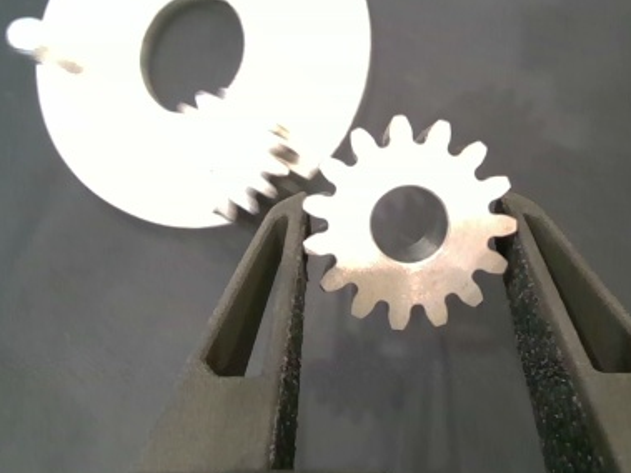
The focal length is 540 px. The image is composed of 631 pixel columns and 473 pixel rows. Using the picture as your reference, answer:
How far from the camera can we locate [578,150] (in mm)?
187

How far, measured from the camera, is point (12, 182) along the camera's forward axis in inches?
9.69

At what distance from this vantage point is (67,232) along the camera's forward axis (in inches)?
9.36

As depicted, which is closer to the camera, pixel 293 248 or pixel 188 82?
pixel 293 248

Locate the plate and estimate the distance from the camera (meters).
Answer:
[110, 134], 0.221 meters

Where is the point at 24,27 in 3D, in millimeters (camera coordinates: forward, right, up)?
(204, -106, 76)

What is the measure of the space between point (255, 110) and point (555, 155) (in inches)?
4.40

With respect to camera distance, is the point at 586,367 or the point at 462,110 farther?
the point at 462,110

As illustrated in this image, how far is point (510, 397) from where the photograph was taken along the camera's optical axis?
0.189 metres

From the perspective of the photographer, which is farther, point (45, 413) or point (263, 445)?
point (45, 413)

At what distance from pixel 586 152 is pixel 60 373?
0.227 m

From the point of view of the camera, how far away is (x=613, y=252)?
0.183 meters

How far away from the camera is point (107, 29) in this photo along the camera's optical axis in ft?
0.738

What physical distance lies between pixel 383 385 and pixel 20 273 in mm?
164

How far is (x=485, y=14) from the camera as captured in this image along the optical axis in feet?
0.651

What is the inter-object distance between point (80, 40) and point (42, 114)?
0.130 ft

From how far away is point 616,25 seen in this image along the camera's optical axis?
0.186m

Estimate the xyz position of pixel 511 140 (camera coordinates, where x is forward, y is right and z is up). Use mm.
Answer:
(193, 72, 35)
